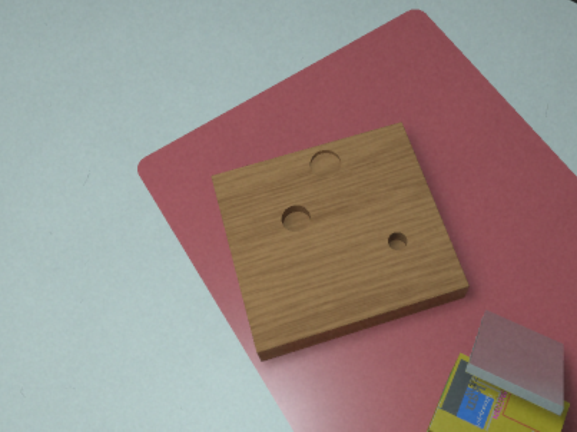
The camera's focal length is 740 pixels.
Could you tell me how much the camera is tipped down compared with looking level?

66°

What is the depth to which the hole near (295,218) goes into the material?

12 mm

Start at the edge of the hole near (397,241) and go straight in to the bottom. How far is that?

14 mm

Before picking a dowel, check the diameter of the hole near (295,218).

21 mm

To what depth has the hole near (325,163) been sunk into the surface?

5 mm

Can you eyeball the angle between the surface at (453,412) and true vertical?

90°

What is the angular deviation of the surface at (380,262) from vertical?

90°

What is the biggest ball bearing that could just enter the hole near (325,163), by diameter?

23 mm

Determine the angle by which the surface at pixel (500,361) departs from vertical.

38°

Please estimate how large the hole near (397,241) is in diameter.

14 mm

